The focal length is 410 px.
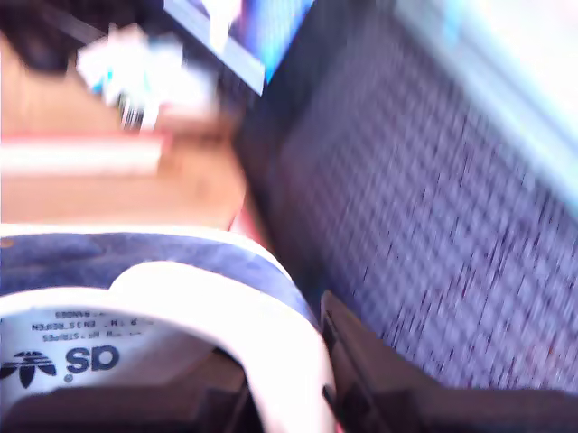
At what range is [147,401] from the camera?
55 millimetres

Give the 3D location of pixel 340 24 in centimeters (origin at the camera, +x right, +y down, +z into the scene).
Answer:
(4.8, -19.7, 42.3)

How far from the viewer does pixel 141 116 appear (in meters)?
0.660

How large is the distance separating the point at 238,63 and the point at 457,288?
0.469m

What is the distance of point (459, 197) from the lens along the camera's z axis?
308 mm

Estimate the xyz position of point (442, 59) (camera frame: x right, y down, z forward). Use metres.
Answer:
(0.119, -0.125, 0.330)

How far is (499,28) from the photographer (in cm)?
29.8

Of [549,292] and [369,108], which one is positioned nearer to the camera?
[549,292]

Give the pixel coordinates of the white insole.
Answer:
[135, 333]

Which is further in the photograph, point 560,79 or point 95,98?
point 95,98

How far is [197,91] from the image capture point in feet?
2.316

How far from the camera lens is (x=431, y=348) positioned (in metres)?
0.313

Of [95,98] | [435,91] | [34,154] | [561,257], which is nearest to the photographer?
[561,257]

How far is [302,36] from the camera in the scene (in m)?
0.472

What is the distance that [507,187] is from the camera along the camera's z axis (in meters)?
0.283

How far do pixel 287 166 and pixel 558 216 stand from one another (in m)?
0.280

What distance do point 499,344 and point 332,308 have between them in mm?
212

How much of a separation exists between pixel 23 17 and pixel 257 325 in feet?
2.665
